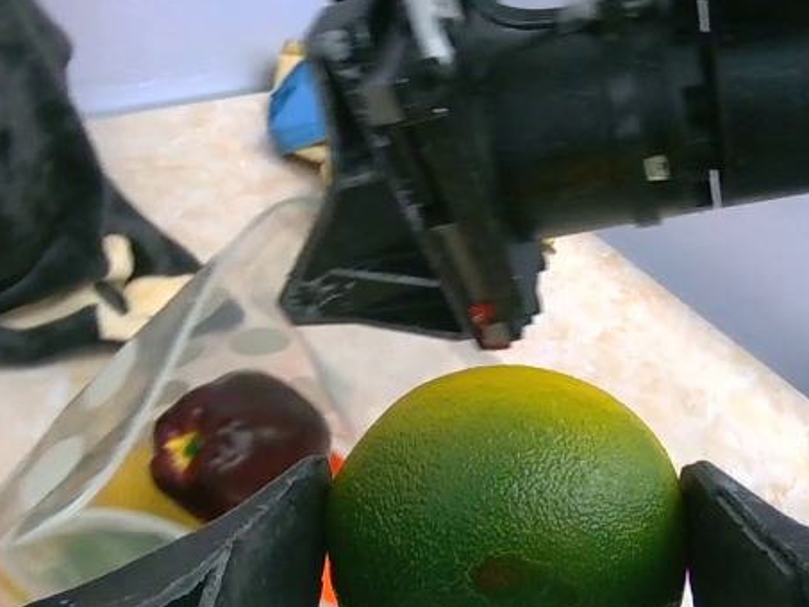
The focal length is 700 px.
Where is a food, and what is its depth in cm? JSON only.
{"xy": [506, 541], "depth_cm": 11.1}
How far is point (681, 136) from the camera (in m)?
0.165
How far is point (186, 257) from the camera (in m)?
0.527
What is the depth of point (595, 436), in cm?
12.1
